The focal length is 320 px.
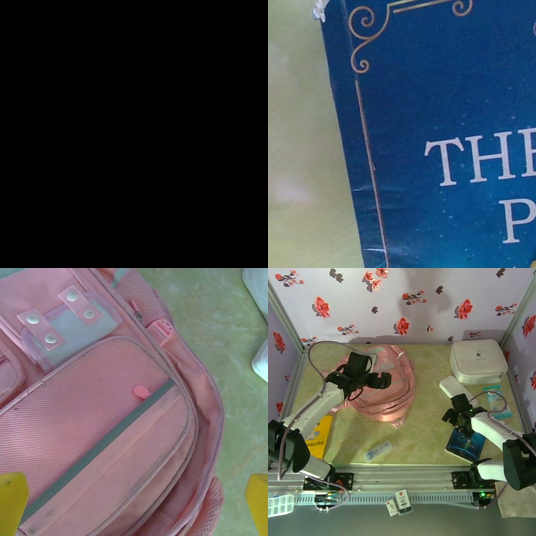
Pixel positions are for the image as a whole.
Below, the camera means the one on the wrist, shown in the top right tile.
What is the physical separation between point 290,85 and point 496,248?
0.258 ft

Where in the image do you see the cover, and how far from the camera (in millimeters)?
(483, 163), 89 millimeters

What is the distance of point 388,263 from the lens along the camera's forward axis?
0.10m

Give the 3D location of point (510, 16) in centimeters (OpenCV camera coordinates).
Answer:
(2.6, -2.9, 8.3)

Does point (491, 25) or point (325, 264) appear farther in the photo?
point (325, 264)

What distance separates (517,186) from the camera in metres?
0.09

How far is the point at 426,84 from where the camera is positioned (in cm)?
8.7

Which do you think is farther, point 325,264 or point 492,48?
point 325,264

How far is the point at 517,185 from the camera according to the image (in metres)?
0.09

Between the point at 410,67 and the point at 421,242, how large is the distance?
5.0 cm

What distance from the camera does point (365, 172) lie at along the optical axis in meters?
0.09

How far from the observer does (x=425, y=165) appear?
0.296ft

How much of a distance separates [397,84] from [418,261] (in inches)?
2.07

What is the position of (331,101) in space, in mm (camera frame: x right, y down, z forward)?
(-22, -10, 99)

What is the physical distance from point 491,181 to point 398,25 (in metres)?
0.05

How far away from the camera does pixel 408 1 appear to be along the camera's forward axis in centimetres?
8.4

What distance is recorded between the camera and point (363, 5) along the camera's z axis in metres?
0.09
